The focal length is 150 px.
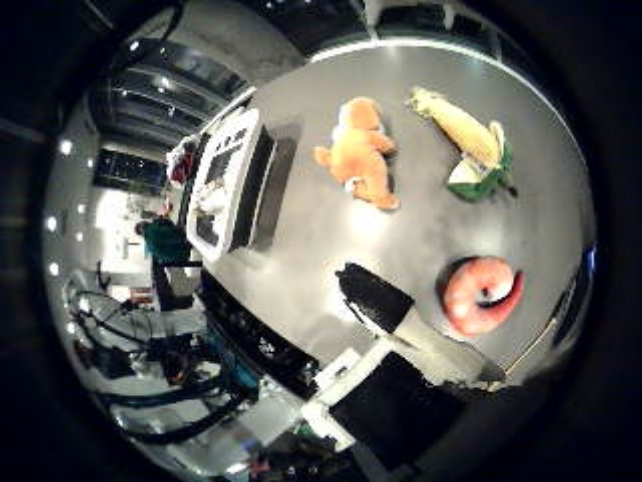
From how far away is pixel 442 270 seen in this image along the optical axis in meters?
0.190

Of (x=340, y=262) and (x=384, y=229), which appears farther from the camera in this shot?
(x=340, y=262)

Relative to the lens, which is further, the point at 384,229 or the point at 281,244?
the point at 281,244

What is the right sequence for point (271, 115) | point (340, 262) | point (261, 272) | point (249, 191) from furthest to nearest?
point (271, 115) > point (261, 272) > point (249, 191) > point (340, 262)

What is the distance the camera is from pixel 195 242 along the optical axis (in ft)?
1.216

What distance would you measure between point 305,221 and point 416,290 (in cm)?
24.9

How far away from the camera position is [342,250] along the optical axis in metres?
0.279

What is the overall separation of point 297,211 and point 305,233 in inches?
2.26

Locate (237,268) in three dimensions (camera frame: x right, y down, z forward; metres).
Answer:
(-0.262, 0.099, 0.446)

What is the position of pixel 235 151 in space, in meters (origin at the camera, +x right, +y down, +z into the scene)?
(-0.305, -0.316, 0.461)

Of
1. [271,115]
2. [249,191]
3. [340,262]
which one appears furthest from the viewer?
[271,115]

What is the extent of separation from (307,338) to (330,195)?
0.315 metres

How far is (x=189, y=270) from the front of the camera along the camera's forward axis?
1762 millimetres

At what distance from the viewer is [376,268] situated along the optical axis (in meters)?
0.245

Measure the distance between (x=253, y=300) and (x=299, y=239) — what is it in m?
0.237

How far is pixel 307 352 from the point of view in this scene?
0.962ft

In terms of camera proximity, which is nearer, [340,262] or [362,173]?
[362,173]

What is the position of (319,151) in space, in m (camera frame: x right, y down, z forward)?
(0.002, -0.135, 0.217)

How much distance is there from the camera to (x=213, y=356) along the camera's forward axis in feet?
1.311

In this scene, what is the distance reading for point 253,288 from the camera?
1.304 feet

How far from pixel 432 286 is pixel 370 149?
0.229 m

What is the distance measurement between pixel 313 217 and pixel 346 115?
0.208 m

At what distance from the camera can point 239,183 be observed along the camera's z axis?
28.1 centimetres
